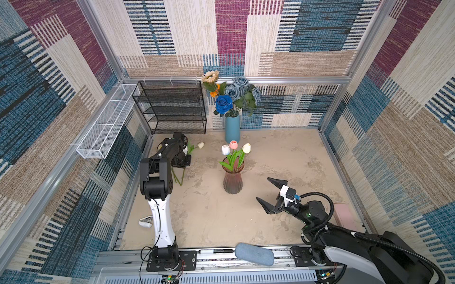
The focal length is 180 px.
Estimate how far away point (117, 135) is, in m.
0.744
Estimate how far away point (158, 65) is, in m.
0.917
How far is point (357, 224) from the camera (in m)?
0.852
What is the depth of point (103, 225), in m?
0.801
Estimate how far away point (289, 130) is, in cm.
124.6
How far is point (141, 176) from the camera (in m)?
0.594
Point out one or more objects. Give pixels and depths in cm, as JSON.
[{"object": "teal ceramic vase", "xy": [232, 127], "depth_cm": 106.8}, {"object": "dark red glass vase", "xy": [233, 184], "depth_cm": 87.0}, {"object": "orange marigold flower", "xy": [213, 94], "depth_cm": 96.0}, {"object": "cream sunflower", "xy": [210, 77], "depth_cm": 86.9}, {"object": "dark blue rose", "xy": [224, 103], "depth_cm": 71.7}, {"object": "black wire shelf rack", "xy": [168, 107], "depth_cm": 112.8}]
